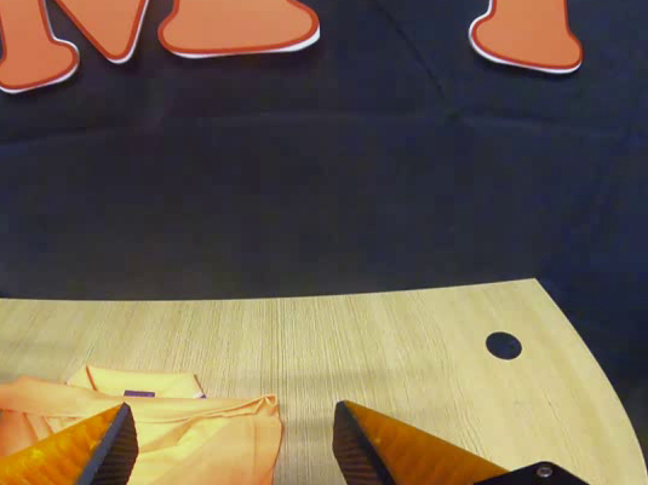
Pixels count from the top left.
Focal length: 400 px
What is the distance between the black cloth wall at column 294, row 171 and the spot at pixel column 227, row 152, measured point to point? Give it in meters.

~0.077 meters

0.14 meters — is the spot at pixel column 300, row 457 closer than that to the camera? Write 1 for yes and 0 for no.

0

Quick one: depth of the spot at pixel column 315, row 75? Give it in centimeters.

That's 34.9 centimeters.

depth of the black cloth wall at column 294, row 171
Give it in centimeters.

That's 42.2 centimeters.

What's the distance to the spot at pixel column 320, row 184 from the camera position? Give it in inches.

It's 17.2 inches away.

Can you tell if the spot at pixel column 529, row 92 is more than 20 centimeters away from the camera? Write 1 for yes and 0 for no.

1

